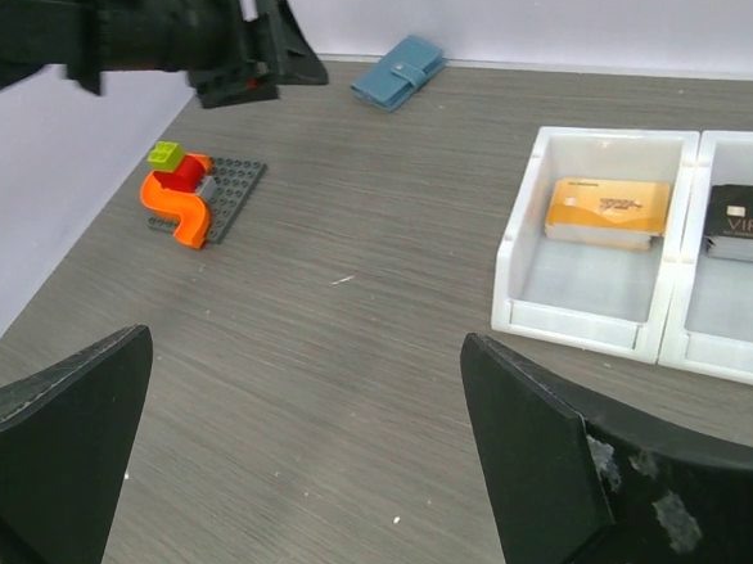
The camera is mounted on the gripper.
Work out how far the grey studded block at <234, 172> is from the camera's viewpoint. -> 732 millimetres
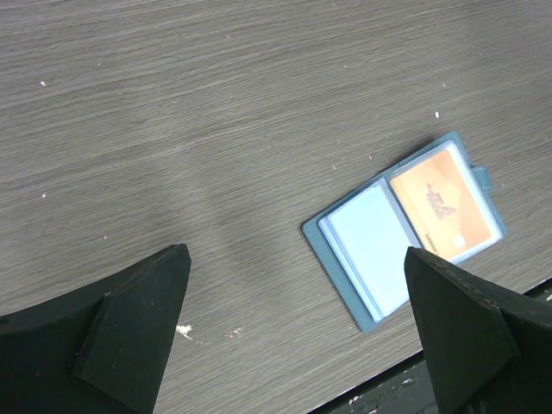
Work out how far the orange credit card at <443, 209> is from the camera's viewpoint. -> 308 millimetres
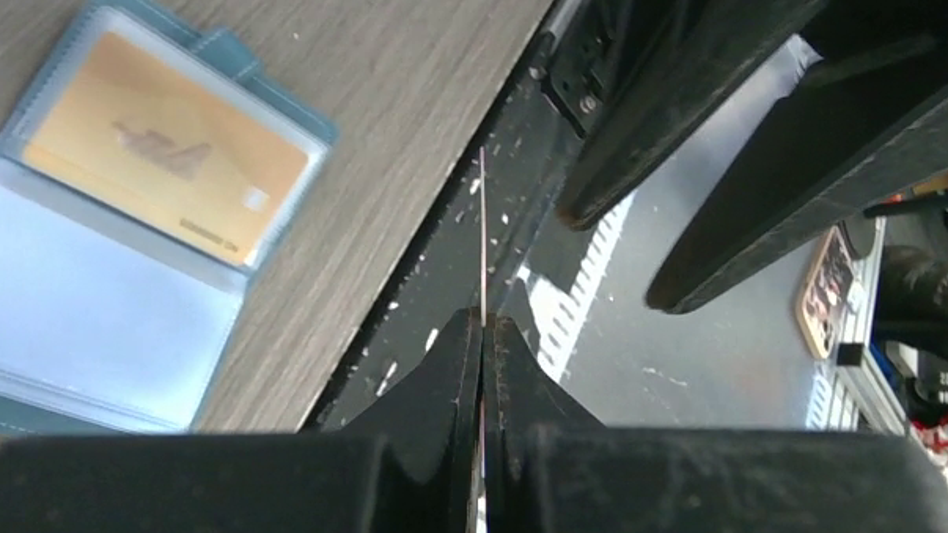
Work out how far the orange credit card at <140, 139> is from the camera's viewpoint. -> 244 millimetres
